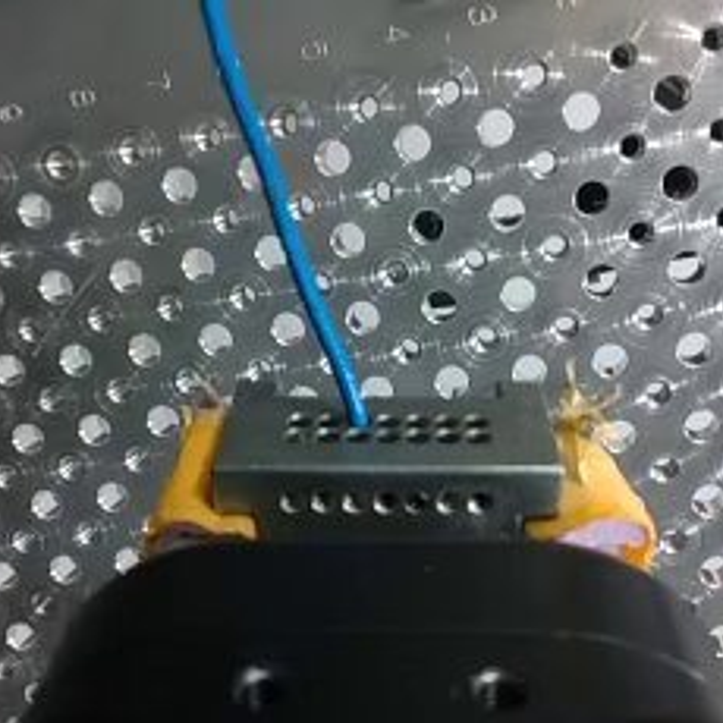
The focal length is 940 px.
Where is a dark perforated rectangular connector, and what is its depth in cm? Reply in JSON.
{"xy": [444, 473], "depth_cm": 11.1}
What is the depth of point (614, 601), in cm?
8.0
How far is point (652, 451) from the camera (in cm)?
24.2
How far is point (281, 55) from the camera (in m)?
0.23
